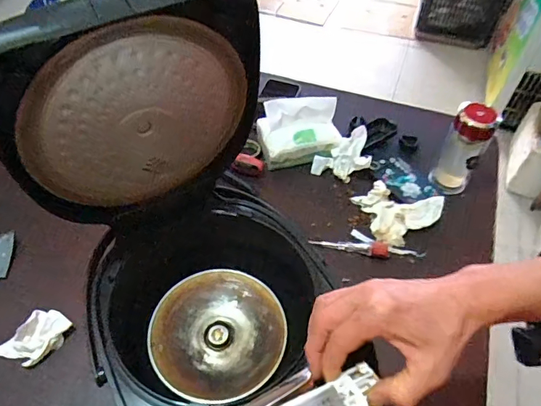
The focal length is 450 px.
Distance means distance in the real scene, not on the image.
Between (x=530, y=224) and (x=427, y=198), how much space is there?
1111 mm

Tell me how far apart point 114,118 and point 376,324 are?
1.014 ft

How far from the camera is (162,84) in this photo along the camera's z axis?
17.13 inches

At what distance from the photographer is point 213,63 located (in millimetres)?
448

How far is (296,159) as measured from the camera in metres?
0.824

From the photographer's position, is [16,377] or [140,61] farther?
[16,377]

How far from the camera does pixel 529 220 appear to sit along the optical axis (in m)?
1.673

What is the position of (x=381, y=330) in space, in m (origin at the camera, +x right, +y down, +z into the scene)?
(0.088, 0.102, 0.360)

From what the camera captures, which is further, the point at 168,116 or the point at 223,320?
the point at 223,320

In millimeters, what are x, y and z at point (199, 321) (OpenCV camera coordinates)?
(-94, 158, 596)

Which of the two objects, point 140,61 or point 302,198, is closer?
point 140,61

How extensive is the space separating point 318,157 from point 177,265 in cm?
34.7

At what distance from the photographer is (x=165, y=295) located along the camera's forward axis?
59.7cm

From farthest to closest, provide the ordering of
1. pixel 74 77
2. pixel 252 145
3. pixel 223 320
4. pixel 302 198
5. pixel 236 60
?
pixel 252 145, pixel 302 198, pixel 223 320, pixel 236 60, pixel 74 77

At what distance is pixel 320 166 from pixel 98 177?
0.443 m

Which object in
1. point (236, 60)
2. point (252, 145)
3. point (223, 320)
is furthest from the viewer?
point (252, 145)

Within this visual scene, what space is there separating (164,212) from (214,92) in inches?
7.05

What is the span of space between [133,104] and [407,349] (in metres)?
0.332

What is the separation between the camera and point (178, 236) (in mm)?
596

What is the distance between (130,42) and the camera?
384 mm

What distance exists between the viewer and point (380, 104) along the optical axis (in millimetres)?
948

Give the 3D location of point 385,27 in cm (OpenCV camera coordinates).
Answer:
(63.4, -97.0, 247.7)

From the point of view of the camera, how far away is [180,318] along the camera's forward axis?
0.596m
